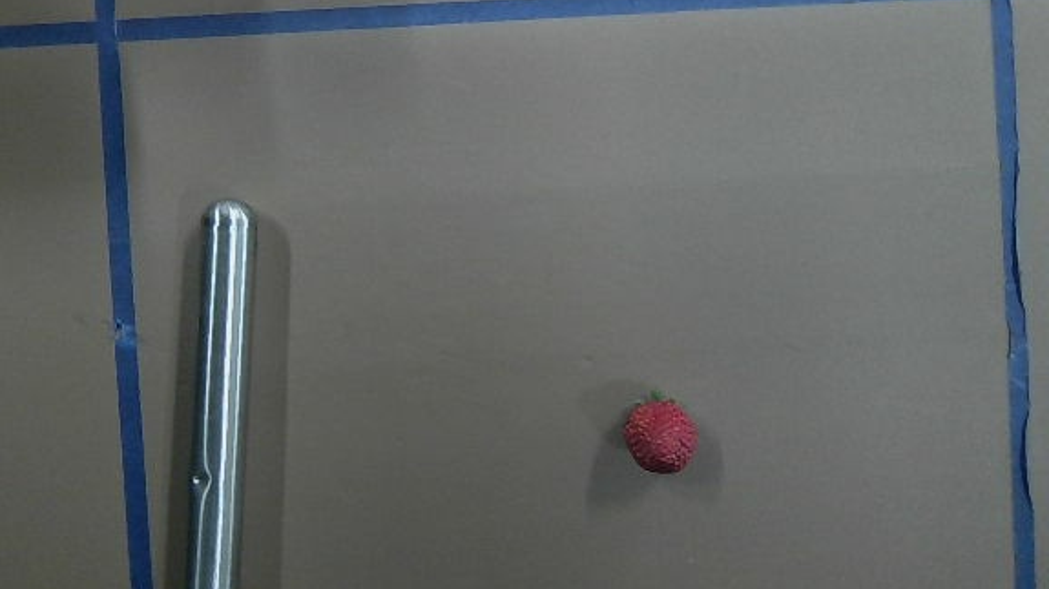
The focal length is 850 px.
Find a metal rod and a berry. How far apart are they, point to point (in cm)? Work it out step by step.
Metal rod: at (228, 223), depth ≈ 35.9 cm
Berry: at (661, 436), depth ≈ 35.3 cm
Gap across the image ≈ 20.2 cm
Depth gap = 35.9 - 35.3 = 0.6 cm
Distance = sqrt(gap across the image^2 + depth gap^2) = sqrt(20.2^2 + 0.6^2) = 20.2 cm
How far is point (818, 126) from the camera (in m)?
0.378
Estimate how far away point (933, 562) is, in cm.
38.1
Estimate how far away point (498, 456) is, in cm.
37.9
